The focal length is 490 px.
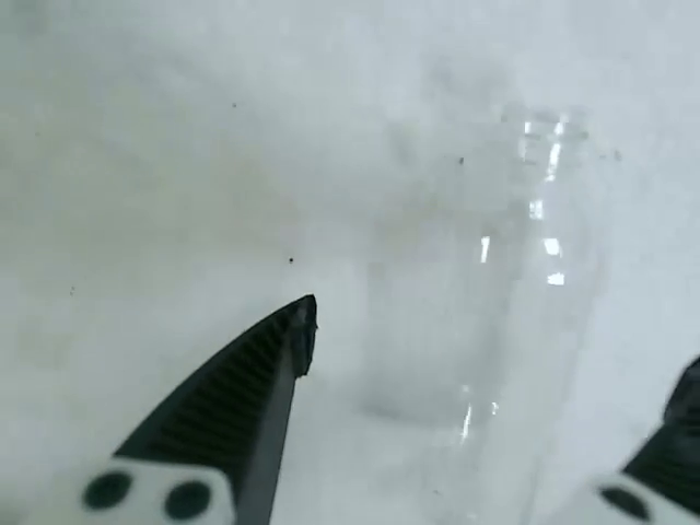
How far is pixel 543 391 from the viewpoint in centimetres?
16.3

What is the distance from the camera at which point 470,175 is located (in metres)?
0.136

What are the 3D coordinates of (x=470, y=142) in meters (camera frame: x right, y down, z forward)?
(0.030, -0.032, 0.133)

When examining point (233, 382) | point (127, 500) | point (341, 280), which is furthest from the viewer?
point (341, 280)

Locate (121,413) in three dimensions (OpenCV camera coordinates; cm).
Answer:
(-8.0, 5.1, 16.6)

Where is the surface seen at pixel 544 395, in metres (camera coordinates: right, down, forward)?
(0.061, 0.044, 0.163)

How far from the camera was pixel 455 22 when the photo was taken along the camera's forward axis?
0.401 ft

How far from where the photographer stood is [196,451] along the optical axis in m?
0.085

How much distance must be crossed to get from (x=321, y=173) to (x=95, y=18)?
0.066 m

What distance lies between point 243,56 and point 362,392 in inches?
4.25

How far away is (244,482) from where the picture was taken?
0.265 feet

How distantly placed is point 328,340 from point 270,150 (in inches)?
2.45

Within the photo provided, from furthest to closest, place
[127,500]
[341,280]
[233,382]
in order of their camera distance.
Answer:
[341,280]
[233,382]
[127,500]

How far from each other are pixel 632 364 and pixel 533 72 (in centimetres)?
9.6

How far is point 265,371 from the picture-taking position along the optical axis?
0.109 meters

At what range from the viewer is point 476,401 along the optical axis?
167 millimetres

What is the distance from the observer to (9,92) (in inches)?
4.93

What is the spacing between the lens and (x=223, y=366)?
0.354 ft

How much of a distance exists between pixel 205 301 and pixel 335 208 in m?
0.050

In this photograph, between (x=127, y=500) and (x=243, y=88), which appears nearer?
(x=127, y=500)

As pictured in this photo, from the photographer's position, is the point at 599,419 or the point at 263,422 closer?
the point at 263,422

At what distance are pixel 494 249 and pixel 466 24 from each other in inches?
2.40
